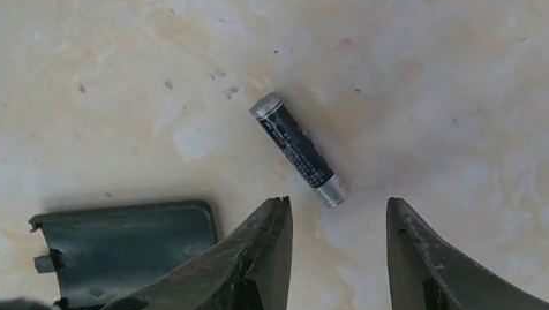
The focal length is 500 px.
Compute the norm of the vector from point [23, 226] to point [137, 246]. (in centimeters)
3.9 cm
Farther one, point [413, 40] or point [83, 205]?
point [83, 205]
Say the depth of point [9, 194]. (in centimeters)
17.5 cm
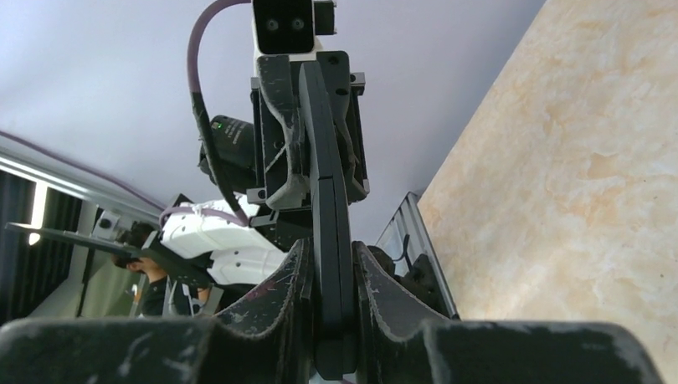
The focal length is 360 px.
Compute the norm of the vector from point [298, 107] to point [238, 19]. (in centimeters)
52.8 cm
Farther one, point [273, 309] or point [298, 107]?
point [298, 107]
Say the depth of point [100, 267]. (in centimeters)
398.3 cm
